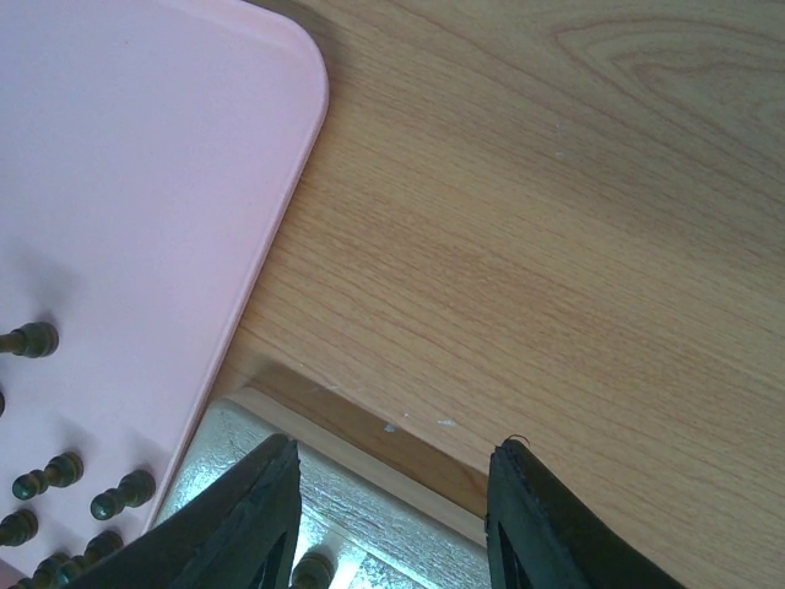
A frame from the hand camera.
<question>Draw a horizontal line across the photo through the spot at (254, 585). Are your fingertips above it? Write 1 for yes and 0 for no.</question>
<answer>1</answer>
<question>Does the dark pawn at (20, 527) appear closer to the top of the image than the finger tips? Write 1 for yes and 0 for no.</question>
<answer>0</answer>
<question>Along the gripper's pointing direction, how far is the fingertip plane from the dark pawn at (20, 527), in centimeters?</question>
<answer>8.6 cm</answer>
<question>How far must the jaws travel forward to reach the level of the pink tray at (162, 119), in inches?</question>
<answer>6.4 in</answer>
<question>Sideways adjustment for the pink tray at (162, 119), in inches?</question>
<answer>4.4 in to the left</answer>
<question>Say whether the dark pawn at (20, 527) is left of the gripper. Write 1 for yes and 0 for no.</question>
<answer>1</answer>
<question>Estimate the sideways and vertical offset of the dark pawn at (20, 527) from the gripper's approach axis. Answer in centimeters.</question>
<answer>18.5 cm to the left, then 13.2 cm down</answer>
